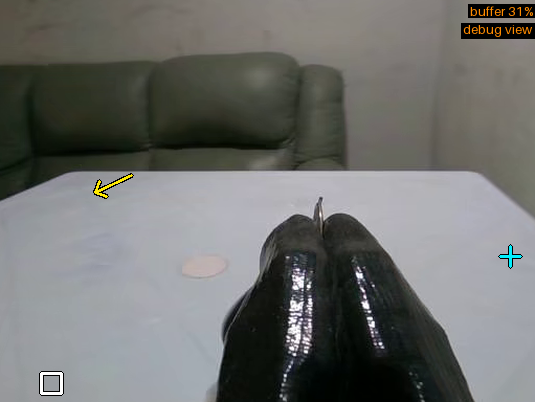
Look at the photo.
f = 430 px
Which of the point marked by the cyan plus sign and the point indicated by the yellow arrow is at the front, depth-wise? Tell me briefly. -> The point marked by the cyan plus sign.
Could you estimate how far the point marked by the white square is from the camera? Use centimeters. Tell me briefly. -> 28.8 cm from the camera.
